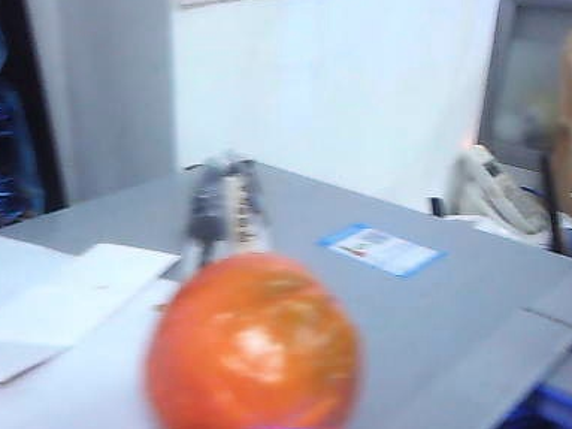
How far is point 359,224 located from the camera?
451mm

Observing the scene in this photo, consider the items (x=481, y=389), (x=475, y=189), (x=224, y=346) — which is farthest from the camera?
(x=475, y=189)

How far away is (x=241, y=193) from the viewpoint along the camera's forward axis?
460 mm

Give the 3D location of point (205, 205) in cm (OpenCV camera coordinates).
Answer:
(-5.3, -0.6, 44.1)

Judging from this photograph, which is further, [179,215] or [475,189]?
[475,189]

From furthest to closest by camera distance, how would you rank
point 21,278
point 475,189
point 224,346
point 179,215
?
point 475,189 > point 179,215 > point 21,278 > point 224,346

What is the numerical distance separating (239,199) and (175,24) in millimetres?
220

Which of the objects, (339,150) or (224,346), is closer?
(224,346)

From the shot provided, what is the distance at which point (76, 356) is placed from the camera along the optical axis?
0.30 m

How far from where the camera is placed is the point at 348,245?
42.1 centimetres

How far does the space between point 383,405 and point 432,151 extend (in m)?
0.76

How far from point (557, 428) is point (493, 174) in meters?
0.78

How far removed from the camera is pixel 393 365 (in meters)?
0.31

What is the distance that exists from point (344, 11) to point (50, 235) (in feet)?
1.52

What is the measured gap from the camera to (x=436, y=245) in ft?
1.40

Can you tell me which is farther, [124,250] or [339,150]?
[339,150]

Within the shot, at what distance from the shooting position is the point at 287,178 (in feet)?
1.74

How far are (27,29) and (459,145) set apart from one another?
0.70 meters

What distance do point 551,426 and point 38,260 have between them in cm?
28.2

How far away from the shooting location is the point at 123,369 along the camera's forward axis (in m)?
0.29

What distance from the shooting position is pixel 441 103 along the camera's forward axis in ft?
3.22

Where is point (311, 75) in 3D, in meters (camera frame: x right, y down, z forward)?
(0.028, -0.152, 0.748)

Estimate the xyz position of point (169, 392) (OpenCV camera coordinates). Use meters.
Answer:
(-0.037, 0.057, 0.216)
